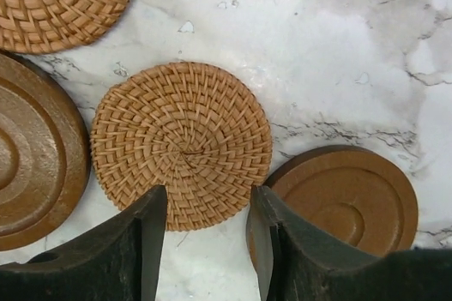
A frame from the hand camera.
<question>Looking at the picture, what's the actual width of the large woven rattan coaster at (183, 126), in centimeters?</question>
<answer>9.7 cm</answer>
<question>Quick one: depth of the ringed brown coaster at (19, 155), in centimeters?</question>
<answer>17.4 cm</answer>
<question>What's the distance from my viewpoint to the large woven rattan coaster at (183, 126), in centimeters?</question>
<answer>18.2 cm</answer>
